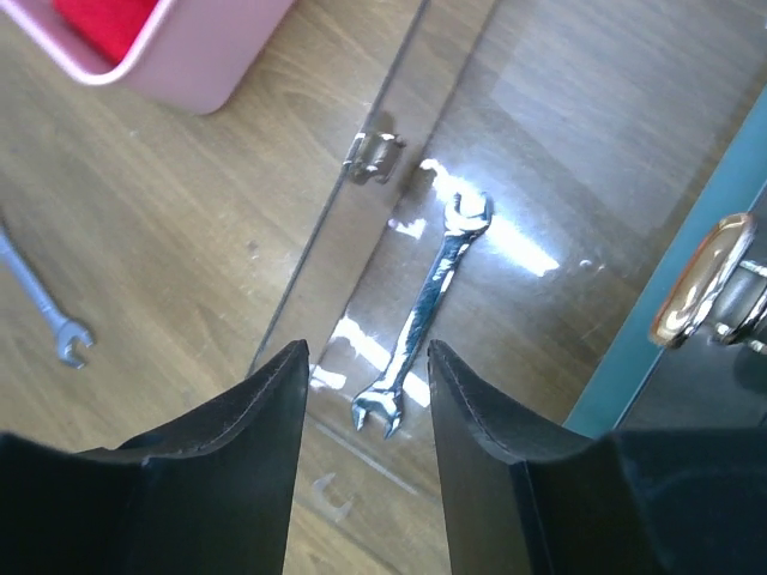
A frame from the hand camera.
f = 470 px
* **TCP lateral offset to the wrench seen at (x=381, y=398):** right by 0.3 centimeters
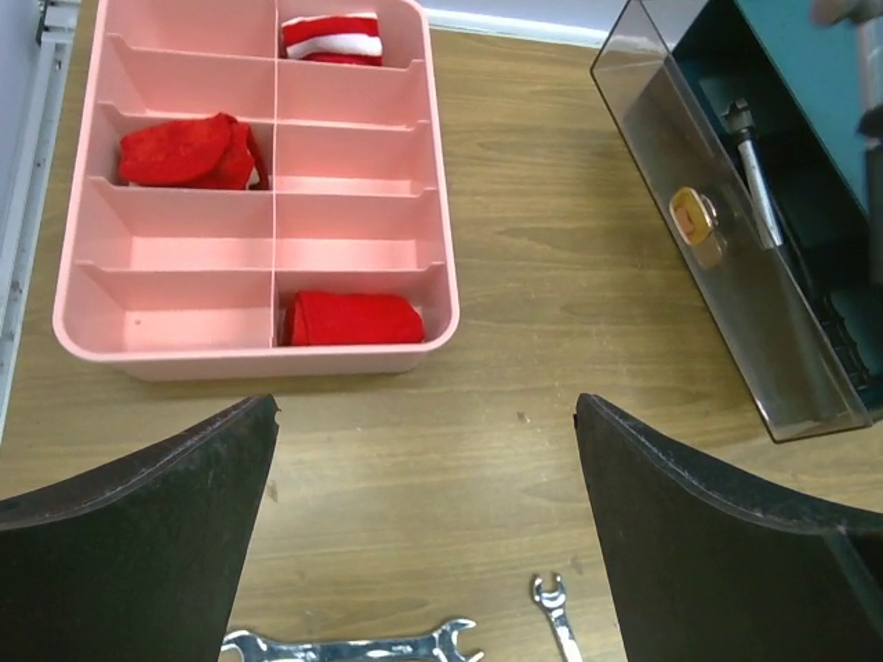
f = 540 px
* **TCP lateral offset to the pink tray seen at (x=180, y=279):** left by 16.8 centimeters
